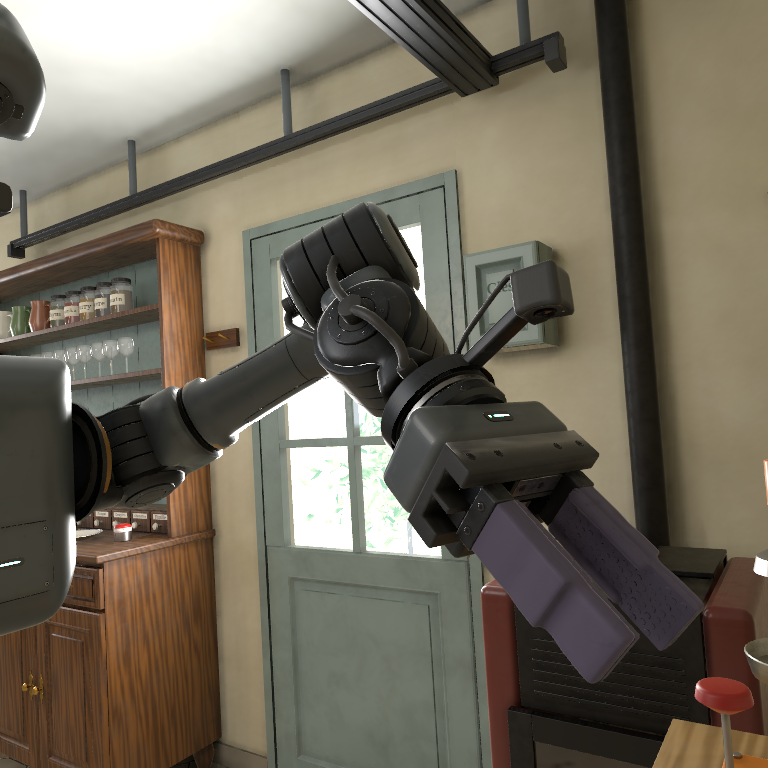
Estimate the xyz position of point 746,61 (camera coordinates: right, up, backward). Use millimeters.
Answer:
(882, 785, -1579)

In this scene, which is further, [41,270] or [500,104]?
[41,270]

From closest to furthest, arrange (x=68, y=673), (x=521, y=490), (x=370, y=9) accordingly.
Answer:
(x=521, y=490) < (x=370, y=9) < (x=68, y=673)

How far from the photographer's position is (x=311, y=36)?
6.819 ft

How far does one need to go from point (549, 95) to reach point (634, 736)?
63.28 inches

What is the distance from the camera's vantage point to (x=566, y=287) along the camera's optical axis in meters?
0.321

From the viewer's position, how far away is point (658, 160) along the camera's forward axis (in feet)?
5.533

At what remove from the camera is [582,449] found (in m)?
0.333

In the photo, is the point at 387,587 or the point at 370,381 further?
the point at 387,587

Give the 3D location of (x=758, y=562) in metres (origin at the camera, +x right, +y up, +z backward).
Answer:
(0.403, -0.192, -0.698)

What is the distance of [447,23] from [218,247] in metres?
1.331

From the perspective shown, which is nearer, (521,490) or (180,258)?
(521,490)

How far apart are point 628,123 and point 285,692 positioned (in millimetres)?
2148

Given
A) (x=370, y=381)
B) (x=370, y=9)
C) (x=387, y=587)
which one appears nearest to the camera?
(x=370, y=381)

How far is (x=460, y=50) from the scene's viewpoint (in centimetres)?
167.3

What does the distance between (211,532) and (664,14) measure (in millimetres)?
2262

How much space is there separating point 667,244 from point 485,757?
154.5 centimetres

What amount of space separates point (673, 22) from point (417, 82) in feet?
2.508

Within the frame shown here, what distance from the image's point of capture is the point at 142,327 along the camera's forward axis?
2.828 m

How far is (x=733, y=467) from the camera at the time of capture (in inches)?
62.31

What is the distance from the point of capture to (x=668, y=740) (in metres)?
0.854

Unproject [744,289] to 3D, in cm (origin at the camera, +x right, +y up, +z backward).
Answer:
(87.5, 22.9, -157.5)

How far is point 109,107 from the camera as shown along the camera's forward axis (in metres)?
2.452
